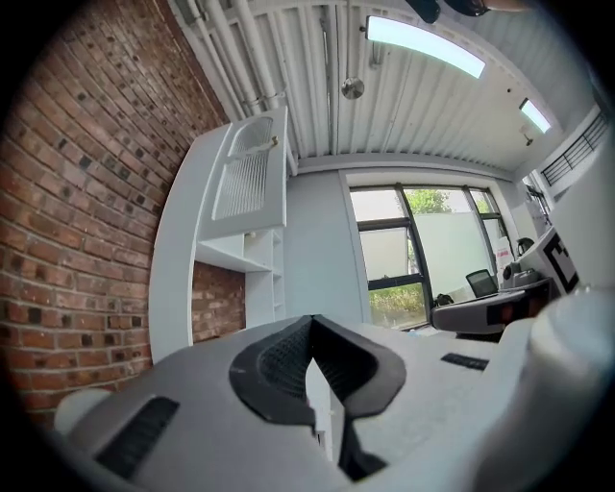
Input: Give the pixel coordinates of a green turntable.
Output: I don't see any green turntable in this image.
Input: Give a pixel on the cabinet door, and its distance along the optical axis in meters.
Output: column 246, row 175, 0.4 metres
